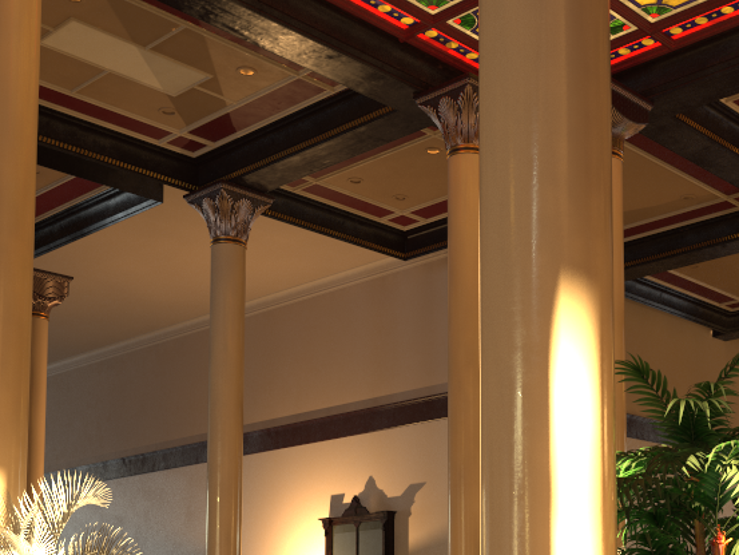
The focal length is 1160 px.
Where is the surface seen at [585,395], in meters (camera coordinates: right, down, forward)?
(0.53, 0.28, 2.83)

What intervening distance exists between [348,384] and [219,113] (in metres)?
5.50

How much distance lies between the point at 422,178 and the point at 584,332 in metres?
10.4

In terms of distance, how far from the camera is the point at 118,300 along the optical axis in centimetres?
1847

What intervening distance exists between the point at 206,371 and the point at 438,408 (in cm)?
526

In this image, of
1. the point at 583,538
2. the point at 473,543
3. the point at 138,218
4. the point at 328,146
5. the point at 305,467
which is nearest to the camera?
the point at 583,538

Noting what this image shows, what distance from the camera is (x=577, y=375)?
284 centimetres

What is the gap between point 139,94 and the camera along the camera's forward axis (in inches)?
458

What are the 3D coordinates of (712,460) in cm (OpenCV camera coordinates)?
(95, 49, 313)

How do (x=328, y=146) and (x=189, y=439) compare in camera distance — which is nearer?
(x=328, y=146)

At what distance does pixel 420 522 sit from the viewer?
14801 millimetres

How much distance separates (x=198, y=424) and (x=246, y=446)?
1.35 metres

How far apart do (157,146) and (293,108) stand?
170 cm

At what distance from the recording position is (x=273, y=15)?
31.5 ft

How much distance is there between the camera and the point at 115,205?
13944 mm

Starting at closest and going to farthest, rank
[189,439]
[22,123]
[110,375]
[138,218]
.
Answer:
[22,123] → [138,218] → [189,439] → [110,375]

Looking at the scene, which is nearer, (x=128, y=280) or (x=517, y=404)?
(x=517, y=404)

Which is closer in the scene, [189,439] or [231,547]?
[231,547]

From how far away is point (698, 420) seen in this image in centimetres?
328

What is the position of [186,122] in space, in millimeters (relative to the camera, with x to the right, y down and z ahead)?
(-1728, -1411, 12149)

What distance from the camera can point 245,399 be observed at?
18.1 meters

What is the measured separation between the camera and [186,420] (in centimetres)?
1913

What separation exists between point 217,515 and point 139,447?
841 centimetres
